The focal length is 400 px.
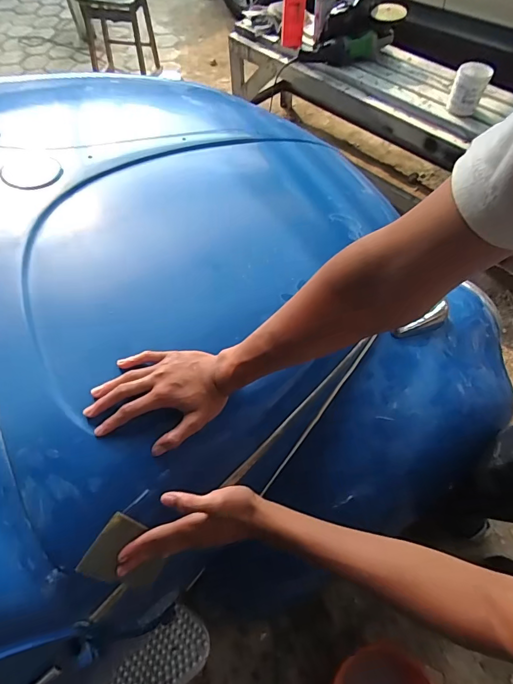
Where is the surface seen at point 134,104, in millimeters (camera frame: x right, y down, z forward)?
(-281, -550, 922)

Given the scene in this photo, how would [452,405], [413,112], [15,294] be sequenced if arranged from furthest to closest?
[413,112] > [452,405] > [15,294]

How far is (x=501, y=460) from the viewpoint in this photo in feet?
2.210

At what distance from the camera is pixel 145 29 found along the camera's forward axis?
2149 mm

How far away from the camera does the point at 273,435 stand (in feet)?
1.944

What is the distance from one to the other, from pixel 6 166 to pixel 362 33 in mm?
1462

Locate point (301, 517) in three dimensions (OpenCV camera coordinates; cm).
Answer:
(5.1, 19.8, 45.0)

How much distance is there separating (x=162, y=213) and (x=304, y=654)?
3.817 ft

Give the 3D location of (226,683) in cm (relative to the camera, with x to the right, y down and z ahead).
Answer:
(-7.7, 86.7, 101.4)

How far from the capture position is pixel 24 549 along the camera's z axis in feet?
1.346

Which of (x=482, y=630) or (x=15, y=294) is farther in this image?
(x=15, y=294)

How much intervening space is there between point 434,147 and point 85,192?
1330 mm

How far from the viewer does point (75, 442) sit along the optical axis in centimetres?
45.8

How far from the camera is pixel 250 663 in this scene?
104.2cm

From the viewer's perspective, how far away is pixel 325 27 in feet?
5.079

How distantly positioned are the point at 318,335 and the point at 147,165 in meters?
0.532

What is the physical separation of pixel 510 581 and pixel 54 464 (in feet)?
1.522

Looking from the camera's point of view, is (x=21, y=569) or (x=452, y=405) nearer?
(x=21, y=569)

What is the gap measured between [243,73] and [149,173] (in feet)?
5.036

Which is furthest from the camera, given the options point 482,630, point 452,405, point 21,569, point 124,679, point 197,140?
point 124,679

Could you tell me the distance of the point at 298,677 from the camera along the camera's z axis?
1.037 m

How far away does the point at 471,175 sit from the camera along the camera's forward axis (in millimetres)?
240
